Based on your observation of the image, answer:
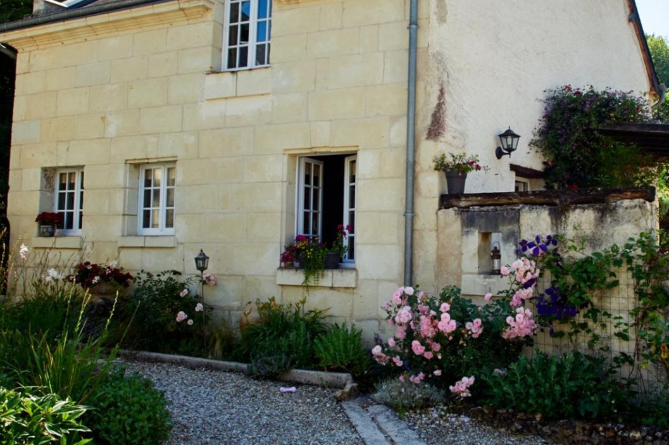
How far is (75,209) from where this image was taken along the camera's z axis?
33.7 ft

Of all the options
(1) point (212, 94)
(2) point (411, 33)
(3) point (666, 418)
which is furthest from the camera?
(1) point (212, 94)

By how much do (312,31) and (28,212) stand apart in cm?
513

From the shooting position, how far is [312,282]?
7.71 metres

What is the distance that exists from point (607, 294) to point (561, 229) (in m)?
0.73

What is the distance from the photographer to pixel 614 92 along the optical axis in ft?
33.4

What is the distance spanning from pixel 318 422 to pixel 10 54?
851cm

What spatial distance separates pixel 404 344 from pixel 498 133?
3.18 meters

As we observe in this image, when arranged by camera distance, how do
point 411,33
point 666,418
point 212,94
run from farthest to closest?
point 212,94 > point 411,33 > point 666,418

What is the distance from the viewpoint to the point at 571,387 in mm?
5143

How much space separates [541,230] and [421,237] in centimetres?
140

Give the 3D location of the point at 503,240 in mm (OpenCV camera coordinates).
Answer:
(1611, 171, 6453)

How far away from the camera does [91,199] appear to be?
32.1 ft

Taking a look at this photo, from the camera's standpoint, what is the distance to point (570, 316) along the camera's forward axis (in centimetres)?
551

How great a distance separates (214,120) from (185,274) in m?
1.91

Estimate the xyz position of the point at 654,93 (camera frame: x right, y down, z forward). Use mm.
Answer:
(6643, -2681, 13537)

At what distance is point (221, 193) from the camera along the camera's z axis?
854cm

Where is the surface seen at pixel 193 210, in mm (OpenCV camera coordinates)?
(-1697, -156, 8795)

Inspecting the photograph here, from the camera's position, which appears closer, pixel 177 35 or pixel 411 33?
pixel 411 33

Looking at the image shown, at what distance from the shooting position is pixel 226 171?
852cm

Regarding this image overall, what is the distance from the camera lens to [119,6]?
9.28 metres

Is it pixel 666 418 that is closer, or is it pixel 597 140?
pixel 666 418
